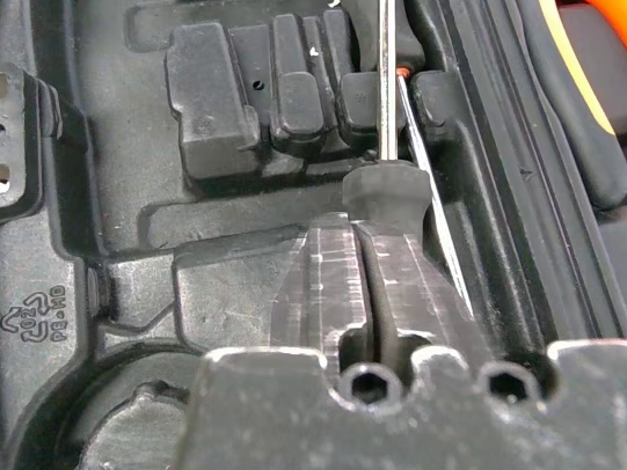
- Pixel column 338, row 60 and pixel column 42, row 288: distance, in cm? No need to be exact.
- Approx. 10 centimetres.
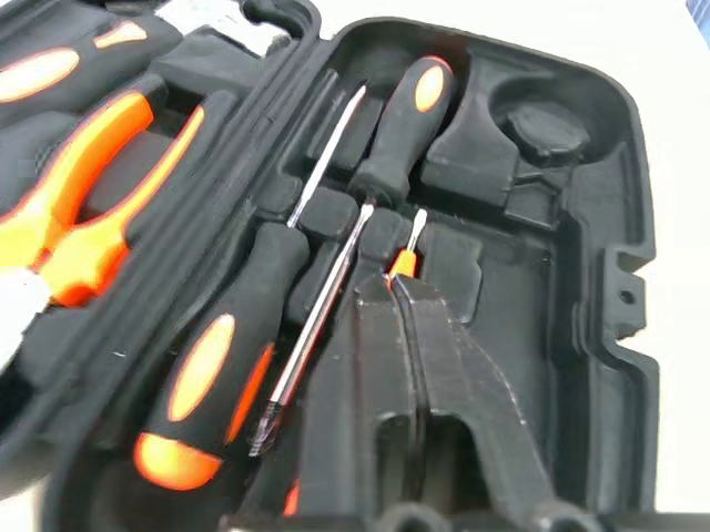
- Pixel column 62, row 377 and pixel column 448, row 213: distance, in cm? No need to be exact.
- Approx. 14 centimetres.
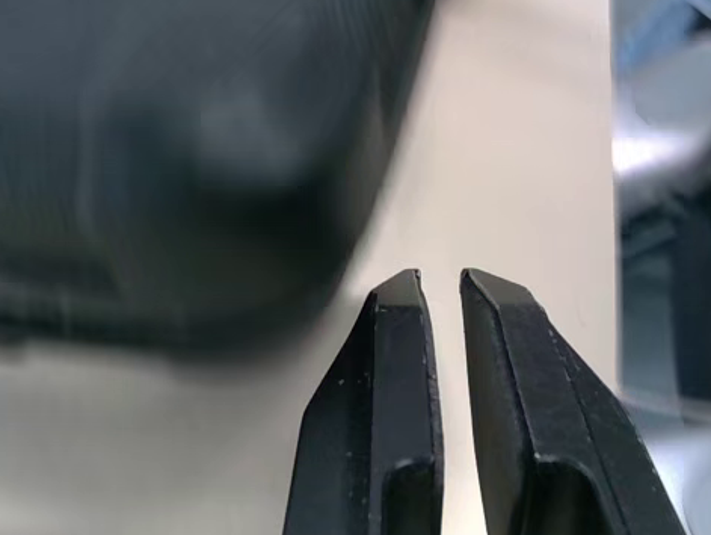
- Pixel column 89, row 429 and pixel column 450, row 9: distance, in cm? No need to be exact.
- Approx. 14 centimetres.
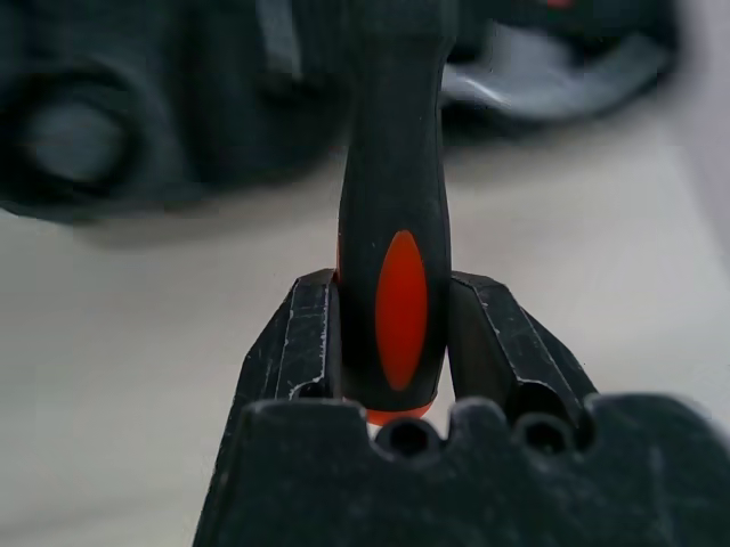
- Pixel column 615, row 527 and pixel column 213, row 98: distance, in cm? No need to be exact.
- Approx. 19 centimetres.
